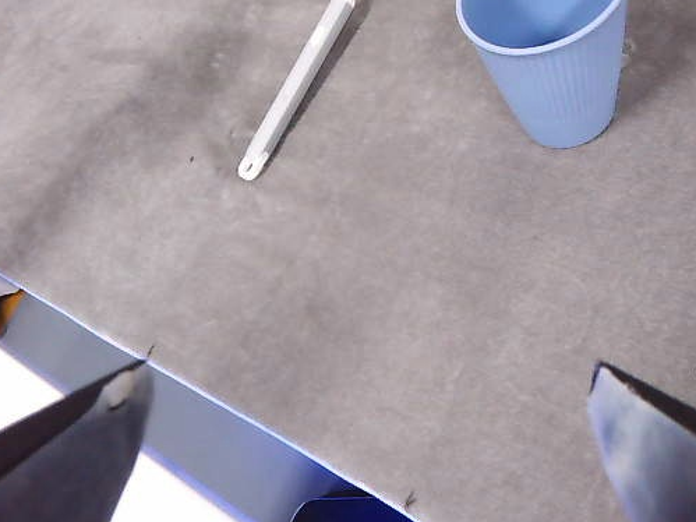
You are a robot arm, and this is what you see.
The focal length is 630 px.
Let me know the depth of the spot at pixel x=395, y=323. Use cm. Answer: about 38 cm
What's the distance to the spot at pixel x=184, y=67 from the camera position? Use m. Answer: about 0.56 m
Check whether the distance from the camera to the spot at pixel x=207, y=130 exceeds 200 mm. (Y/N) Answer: Y
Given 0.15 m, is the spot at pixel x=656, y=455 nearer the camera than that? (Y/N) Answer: Y
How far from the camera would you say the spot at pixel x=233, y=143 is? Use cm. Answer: about 50 cm
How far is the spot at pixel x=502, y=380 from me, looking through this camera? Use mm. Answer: about 341 mm
